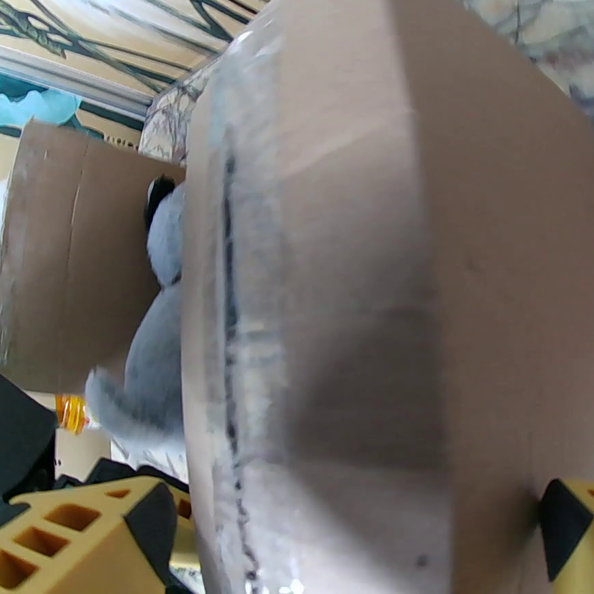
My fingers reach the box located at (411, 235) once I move 0.7 centimeters to the right, 4.7 centimeters up and 2.1 centimeters forward.
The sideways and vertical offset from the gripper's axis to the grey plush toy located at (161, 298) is 14.4 centimeters to the left and 8.6 centimeters down.
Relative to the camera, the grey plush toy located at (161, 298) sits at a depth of 30.4 centimeters.
